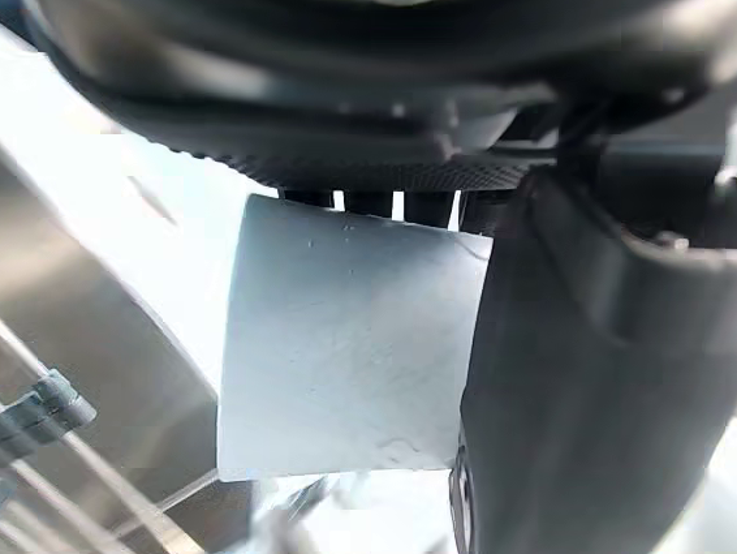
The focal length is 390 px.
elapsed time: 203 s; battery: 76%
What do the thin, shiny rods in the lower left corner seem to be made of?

Metal, by the look of it

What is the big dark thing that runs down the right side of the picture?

Probably part of the gripper

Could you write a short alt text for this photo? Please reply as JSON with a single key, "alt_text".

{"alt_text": "Close-up from a gripper camera showing black gripper parts around a pale, smooth, four-sided object, with shiny metal and thin rods at the lower left."}

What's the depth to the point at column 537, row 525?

roughly 6.0 cm

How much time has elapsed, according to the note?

203 s

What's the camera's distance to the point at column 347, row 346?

roughly 8.3 cm

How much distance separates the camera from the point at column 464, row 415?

roughly 7.0 cm

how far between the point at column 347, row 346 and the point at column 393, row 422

roughly 2.0 cm

